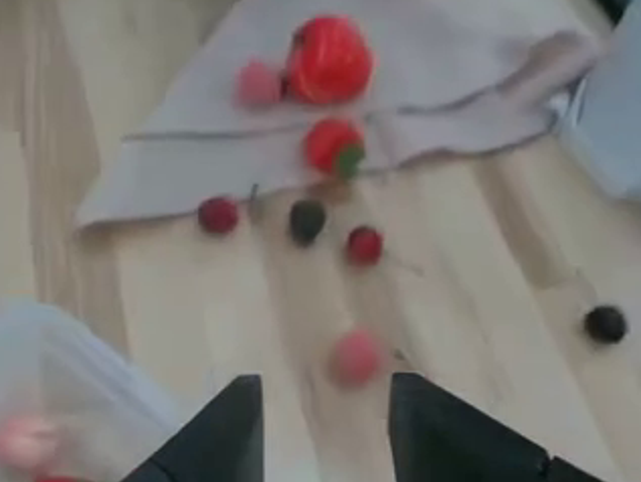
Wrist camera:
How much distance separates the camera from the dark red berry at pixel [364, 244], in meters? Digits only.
0.420

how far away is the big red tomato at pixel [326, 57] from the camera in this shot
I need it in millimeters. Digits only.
466

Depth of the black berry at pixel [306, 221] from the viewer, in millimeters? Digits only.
420

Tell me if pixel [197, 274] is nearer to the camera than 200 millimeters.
no

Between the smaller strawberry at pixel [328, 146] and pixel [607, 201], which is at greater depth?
pixel [607, 201]

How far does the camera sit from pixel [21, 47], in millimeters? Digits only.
469

